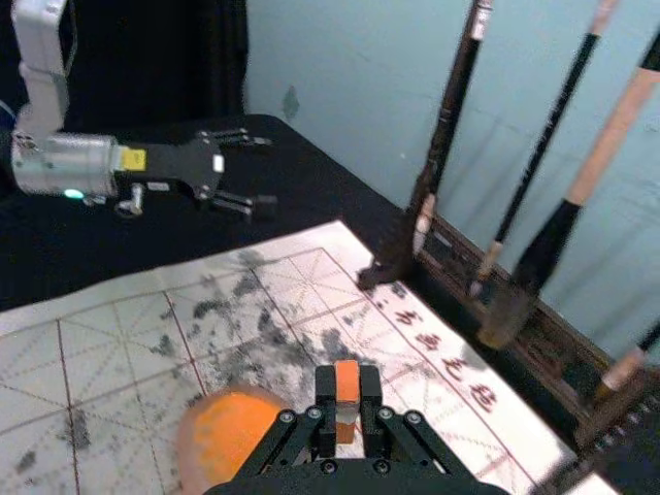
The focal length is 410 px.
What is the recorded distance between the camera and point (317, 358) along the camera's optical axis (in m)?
0.384

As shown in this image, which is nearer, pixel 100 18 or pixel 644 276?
pixel 644 276

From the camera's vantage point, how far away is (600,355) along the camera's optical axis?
0.927 feet

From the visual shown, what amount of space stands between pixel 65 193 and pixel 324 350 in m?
0.277

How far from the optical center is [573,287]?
426 millimetres

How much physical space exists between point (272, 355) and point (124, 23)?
748mm

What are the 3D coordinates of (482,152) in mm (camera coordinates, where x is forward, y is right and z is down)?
(477, 182, -113)

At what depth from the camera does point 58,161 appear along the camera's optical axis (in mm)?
344

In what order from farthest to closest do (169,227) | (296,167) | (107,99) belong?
(107,99) → (296,167) → (169,227)

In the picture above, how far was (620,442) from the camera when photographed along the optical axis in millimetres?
263

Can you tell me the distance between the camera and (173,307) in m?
0.414

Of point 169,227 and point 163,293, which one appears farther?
point 169,227

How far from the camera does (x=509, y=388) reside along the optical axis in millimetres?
375

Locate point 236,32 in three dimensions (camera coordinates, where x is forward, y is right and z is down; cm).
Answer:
(86.7, -19.5, -46.3)

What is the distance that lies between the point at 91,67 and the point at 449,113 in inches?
29.82

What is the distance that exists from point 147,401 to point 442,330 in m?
0.288

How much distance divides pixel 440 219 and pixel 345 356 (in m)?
0.163

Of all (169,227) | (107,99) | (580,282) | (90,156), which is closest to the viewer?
(90,156)

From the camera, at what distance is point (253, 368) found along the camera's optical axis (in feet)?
1.209

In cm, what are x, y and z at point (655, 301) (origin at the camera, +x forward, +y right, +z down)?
(36.5, 29.7, 4.9)

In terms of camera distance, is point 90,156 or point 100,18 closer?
point 90,156

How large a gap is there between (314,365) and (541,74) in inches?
14.13

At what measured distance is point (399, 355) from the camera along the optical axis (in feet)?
1.296
